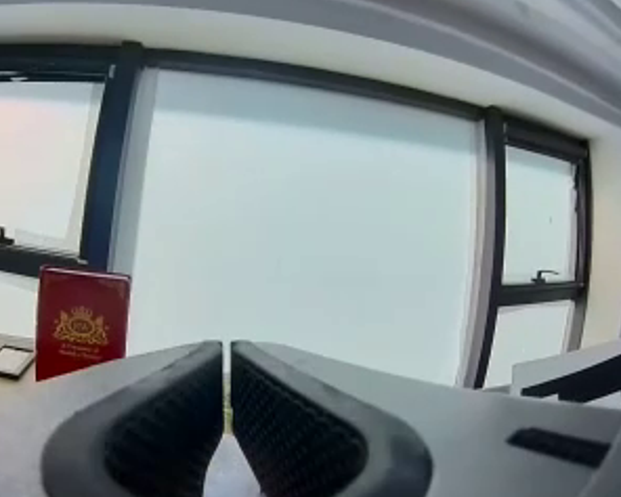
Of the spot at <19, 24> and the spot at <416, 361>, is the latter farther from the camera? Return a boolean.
True
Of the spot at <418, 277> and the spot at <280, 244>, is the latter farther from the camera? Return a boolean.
False
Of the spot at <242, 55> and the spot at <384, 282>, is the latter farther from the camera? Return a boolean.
True
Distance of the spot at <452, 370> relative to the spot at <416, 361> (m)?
0.23
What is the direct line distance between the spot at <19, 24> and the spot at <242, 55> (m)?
0.89
